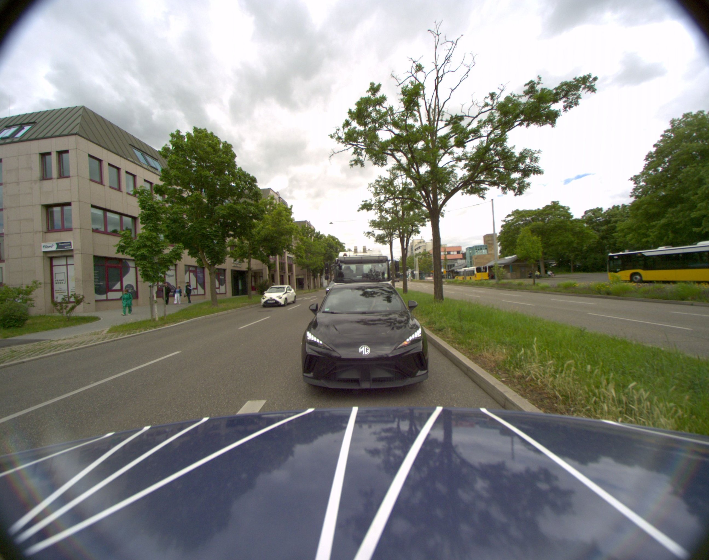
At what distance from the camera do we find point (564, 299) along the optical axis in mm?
16096

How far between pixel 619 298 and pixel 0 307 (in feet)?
101

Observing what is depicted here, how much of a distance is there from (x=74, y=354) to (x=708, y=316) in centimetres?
2021

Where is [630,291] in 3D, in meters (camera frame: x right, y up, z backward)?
(15.65, -0.53, -14.20)

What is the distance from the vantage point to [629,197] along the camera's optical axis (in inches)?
984

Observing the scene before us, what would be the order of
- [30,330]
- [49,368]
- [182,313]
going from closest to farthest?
1. [49,368]
2. [30,330]
3. [182,313]

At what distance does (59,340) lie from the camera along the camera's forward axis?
9.24 metres

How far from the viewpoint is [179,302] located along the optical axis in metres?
20.4

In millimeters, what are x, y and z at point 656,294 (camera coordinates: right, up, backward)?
(15278, -612, -12638)

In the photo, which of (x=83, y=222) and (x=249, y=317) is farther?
(x=83, y=222)

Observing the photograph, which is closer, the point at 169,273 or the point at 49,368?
the point at 49,368

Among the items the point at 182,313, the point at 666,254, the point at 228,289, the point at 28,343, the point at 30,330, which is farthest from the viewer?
the point at 228,289

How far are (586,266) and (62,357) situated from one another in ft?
273

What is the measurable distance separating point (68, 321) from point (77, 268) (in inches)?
190

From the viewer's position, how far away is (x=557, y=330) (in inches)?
254

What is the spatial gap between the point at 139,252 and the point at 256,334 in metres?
7.07

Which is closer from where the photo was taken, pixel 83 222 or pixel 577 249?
pixel 83 222

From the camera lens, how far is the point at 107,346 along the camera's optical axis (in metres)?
7.26

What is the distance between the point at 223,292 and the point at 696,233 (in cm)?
4653

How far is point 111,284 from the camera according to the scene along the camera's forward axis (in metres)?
17.4

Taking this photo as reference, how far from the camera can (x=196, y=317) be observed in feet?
40.5

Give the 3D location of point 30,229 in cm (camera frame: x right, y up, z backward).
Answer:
(-2053, 338, -1569)

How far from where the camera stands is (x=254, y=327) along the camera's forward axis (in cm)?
981
